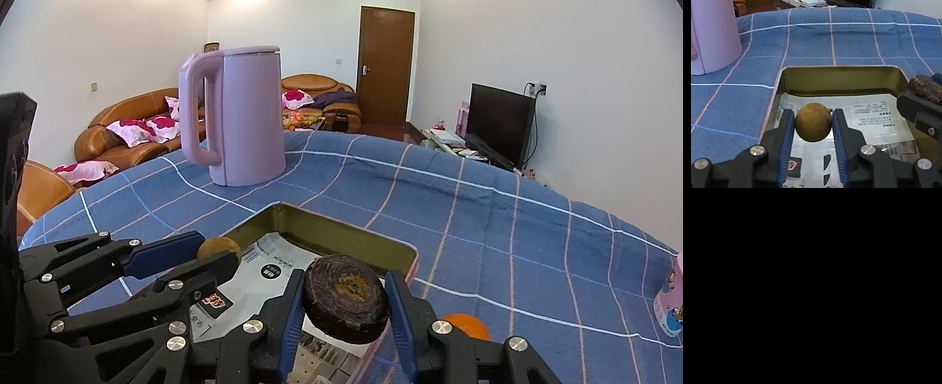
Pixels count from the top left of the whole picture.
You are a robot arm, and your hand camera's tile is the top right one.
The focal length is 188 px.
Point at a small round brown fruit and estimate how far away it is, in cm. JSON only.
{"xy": [813, 123], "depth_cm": 11.3}
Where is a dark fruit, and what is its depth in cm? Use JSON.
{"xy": [930, 90], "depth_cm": 10.7}
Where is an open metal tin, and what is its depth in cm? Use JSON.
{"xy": [842, 74], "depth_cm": 23.0}
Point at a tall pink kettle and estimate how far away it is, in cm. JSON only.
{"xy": [695, 11], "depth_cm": 24.9}
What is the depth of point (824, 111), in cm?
11.9
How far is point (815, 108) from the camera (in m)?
0.119
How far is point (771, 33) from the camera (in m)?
0.391
